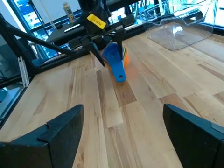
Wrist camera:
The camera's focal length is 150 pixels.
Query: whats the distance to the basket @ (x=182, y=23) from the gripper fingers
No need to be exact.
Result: 44 centimeters
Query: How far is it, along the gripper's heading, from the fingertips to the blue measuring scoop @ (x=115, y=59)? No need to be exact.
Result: 31 centimeters
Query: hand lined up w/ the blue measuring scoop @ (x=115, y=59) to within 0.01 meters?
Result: Nope
